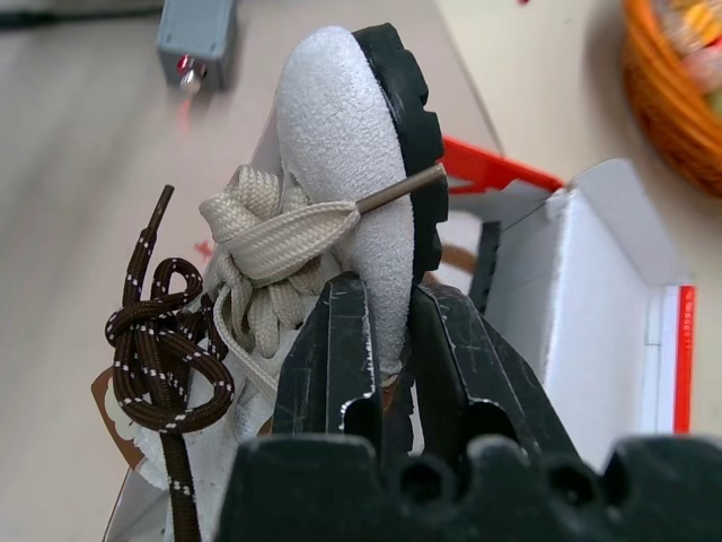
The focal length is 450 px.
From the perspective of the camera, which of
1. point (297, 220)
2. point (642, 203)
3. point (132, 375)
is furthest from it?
point (642, 203)

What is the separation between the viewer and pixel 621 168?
213mm

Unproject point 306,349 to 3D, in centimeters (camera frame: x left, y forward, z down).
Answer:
(0.8, 7.4, 1.4)

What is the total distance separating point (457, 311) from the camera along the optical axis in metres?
0.081

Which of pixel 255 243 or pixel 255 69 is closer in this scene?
pixel 255 243

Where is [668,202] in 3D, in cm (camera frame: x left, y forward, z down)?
(-23.3, 33.0, -4.8)

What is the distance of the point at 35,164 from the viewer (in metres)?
0.248

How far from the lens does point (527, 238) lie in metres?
0.232

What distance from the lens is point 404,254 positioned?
91mm

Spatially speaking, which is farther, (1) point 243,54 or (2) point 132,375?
(1) point 243,54

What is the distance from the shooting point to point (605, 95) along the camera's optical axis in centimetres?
34.8

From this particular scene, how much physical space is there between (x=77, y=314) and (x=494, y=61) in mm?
327

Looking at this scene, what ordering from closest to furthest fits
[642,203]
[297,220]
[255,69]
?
[297,220] < [642,203] < [255,69]

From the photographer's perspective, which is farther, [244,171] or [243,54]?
[243,54]

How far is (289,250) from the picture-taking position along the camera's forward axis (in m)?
0.094

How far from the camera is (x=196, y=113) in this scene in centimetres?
27.5

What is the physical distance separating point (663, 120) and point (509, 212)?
15.6 centimetres

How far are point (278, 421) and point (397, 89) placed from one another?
0.217 feet

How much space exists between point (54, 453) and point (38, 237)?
11.2 centimetres

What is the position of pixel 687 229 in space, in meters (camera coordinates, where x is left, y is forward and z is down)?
(-0.244, 0.325, -0.027)

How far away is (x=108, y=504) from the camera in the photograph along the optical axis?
0.695 feet

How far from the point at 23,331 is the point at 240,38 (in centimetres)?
21.9

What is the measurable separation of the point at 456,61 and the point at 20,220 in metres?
0.299
